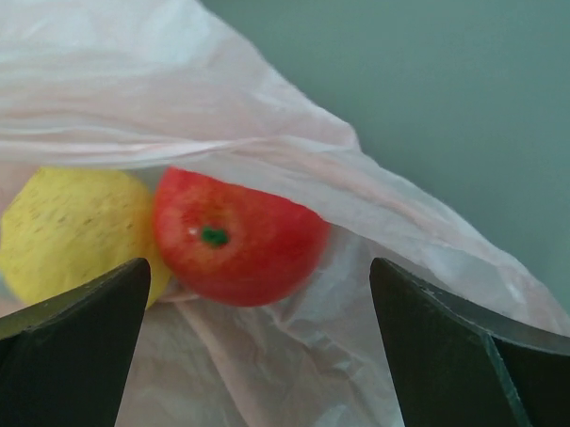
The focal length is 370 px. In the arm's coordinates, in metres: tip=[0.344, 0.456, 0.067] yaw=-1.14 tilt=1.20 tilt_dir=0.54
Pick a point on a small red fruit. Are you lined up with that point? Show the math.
Small red fruit: at (235, 236)
Where the gripper would land if lowered vertically: (259, 265)
Error right in the image: about -0.007 m
Error up in the image: about 0.010 m
Image right, in the arm's axes = (cos(yaw), sin(yaw)) = (cos(-1.14), sin(-1.14)) = (0.418, -0.909)
Image up, in the arm's axes = (-sin(yaw), cos(yaw)) = (0.909, 0.418)
Move = error right * image right + error up * image up = -0.007 * (0.418, -0.909) + 0.010 * (0.909, 0.418) = (0.006, 0.011) m
Goal = tip + move = (0.344, 0.456) + (0.006, 0.011) = (0.350, 0.467) m
Length of the move = sqrt(0.006^2 + 0.011^2) = 0.013 m
Lined up (within 0.02 m)? 0.013 < 0.02, so yes
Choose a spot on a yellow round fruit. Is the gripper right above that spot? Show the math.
Yellow round fruit: at (75, 232)
Where the gripper would land if lowered vertically: (259, 265)
Error right in the image: about -0.068 m
Error up in the image: about 0.012 m
Image right, in the arm's axes = (cos(yaw), sin(yaw)) = (cos(-1.14), sin(-1.14)) = (0.418, -0.909)
Image up, in the arm's axes = (-sin(yaw), cos(yaw)) = (0.909, 0.418)
Move = error right * image right + error up * image up = -0.068 * (0.418, -0.909) + 0.012 * (0.909, 0.418) = (-0.018, 0.067) m
Goal = tip + move = (0.344, 0.456) + (-0.018, 0.067) = (0.326, 0.523) m
Length of the move = sqrt((-0.018)^2 + 0.067^2) = 0.069 m
Lined up (within 0.02 m)? 0.069 >= 0.02, so no
